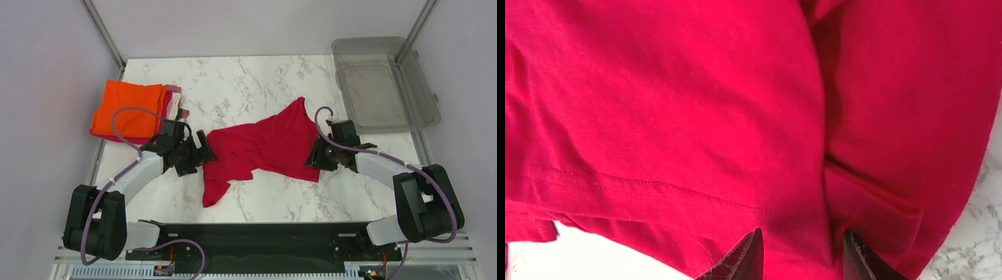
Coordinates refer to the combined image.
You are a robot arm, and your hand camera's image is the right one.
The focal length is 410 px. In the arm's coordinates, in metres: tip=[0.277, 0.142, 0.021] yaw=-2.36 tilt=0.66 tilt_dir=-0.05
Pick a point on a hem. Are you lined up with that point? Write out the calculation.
Hem: at (789, 226)
Where the gripper would land if lowered vertically: (802, 243)
Gap right in the picture ~ -0.005 m
Gap up in the picture ~ 0.006 m
Picture right, in the arm's axes = (cos(yaw), sin(yaw)) = (cos(-2.36), sin(-2.36)) = (-0.710, -0.704)
Picture up, in the arm's axes = (-sin(yaw), cos(yaw)) = (0.704, -0.710)
Move = gap right * picture right + gap up * picture up = -0.005 * (-0.710, -0.704) + 0.006 * (0.704, -0.710) = (0.008, -0.001) m
New position = tip + move = (0.277, 0.142) + (0.008, -0.001) = (0.285, 0.141) m
Length of the move = sqrt(0.008**2 + (-0.001)**2) = 0.008 m
Lined up (within 0.02 m)? 0.008 < 0.02, so yes
